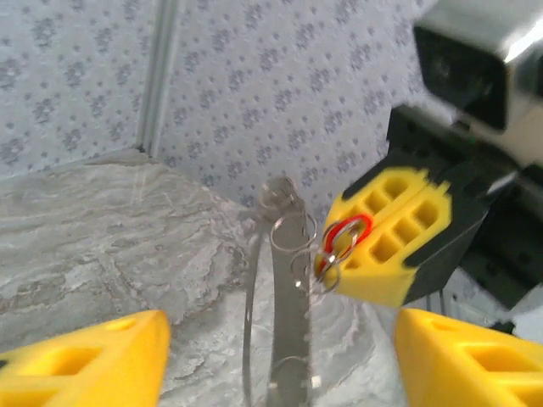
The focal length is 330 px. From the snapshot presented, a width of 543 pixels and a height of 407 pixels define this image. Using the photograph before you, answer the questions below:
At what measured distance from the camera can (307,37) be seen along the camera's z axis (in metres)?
0.65

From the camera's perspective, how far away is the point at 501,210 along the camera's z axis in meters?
0.15

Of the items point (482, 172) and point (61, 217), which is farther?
point (61, 217)

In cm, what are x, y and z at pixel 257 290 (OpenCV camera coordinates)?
(-2.8, 13.4, 51.8)

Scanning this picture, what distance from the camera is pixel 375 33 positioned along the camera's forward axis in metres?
0.60

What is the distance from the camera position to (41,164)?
619mm

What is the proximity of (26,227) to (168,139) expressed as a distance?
42.8 centimetres

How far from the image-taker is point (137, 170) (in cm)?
71.2

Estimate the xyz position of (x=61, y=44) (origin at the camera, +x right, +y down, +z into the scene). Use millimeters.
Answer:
(-363, -271, 558)

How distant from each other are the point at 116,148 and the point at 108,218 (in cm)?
30.1

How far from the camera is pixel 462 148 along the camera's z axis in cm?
15.2

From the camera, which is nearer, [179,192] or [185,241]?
[185,241]

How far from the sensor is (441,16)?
0.371 feet

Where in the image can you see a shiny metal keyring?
(330,258)

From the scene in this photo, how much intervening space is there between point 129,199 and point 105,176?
8.7cm

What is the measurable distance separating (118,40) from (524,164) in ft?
2.40

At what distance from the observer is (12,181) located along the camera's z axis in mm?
545

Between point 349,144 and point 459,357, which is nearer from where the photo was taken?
point 459,357
